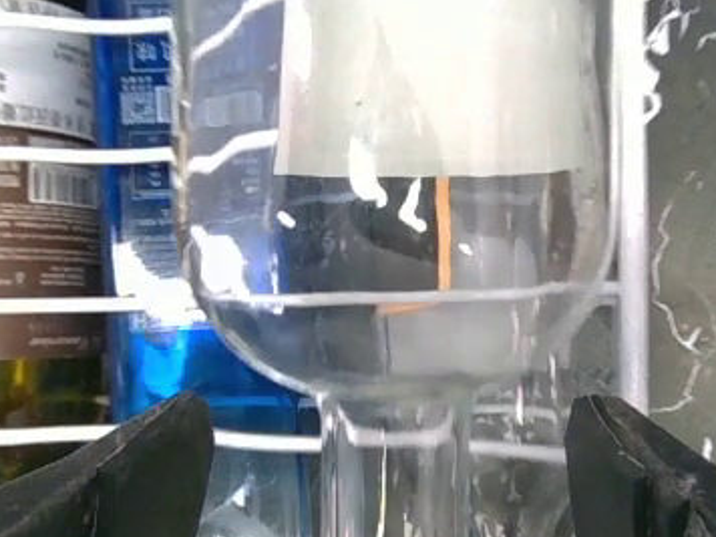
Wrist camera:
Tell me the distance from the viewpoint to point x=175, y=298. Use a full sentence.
Along the camera's viewing axis, point x=175, y=298 is 11.2 in out.
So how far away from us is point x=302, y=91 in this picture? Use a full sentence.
Relative to the camera, point x=302, y=91 sits at a depth of 6.9 in.
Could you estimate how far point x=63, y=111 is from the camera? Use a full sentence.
The camera sees point x=63, y=111 at a depth of 12.5 in.
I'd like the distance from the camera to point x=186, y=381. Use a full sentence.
The z-distance from the camera to point x=186, y=381 is 11.7 in.
